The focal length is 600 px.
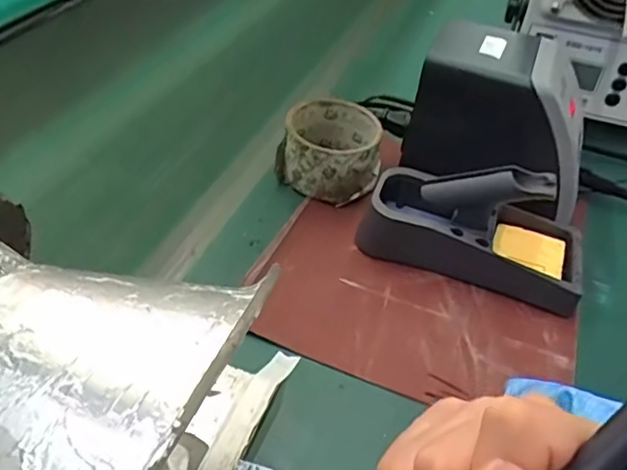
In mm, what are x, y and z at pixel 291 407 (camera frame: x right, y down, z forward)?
(-13, 105, 366)

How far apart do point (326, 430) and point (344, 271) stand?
5.31 inches

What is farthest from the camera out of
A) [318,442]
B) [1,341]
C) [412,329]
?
[412,329]

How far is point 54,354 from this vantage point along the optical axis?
0.193 meters

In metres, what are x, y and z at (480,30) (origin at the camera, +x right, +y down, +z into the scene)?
(0.148, -0.181, 0.534)

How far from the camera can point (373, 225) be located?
0.465 meters

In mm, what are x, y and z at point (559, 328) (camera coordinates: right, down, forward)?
(179, 68, 440)

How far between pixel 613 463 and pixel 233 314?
0.416ft

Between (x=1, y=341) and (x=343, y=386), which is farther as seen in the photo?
(x=343, y=386)

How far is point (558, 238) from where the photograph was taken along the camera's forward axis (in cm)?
48.3

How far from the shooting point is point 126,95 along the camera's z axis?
0.634 meters

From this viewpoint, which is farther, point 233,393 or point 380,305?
point 380,305

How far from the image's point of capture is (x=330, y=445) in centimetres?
35.6

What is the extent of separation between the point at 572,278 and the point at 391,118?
0.212 meters

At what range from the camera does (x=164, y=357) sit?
201 millimetres

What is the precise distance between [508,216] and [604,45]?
9.80 inches

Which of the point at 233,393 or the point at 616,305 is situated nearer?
the point at 233,393

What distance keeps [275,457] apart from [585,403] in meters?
0.169

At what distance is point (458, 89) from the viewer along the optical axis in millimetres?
509

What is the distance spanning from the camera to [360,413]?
37.4 centimetres

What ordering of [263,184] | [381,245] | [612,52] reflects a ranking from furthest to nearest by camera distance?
[612,52]
[263,184]
[381,245]

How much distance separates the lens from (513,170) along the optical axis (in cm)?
44.0

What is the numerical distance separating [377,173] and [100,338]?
0.375 m
